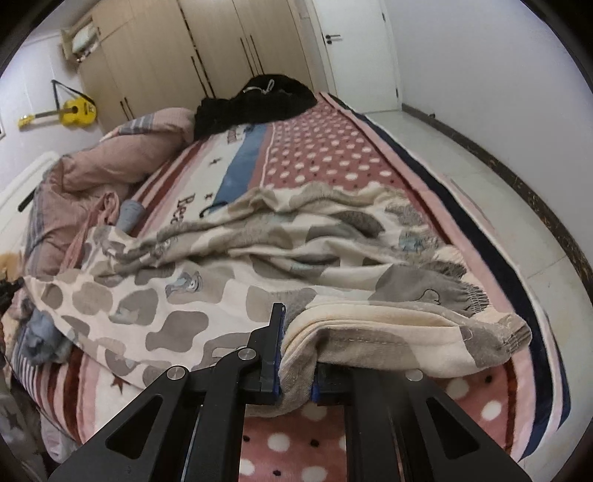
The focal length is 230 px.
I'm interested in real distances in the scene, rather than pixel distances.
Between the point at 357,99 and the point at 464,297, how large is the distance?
2.703 metres

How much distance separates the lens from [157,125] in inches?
30.04

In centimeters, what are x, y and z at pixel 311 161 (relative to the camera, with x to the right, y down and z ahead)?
(4.1, -18.6, 44.1)

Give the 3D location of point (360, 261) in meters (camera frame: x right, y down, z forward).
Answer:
(0.067, 0.009, 0.215)

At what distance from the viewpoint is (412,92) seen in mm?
1749

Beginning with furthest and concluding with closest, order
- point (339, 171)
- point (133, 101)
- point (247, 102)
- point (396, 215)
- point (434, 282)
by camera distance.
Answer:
point (133, 101)
point (247, 102)
point (339, 171)
point (396, 215)
point (434, 282)

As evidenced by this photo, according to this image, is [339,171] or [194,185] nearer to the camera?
[339,171]

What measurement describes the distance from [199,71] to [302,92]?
50.15 inches

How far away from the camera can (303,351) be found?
0.075m

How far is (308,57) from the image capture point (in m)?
1.357

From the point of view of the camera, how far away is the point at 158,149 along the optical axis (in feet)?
2.695

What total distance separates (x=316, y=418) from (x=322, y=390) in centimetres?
12.3

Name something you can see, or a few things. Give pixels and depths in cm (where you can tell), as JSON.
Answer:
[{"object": "patterned blanket", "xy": [325, 155], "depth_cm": 44.3}, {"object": "white door", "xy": [355, 51]}, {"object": "yellow guitar", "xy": [70, 111]}]

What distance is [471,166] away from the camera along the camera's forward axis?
3.792 feet

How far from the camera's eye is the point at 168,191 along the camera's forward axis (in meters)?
0.592

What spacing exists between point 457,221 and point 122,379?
48.1cm

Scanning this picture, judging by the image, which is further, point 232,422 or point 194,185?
point 194,185

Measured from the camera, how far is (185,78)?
1.350m
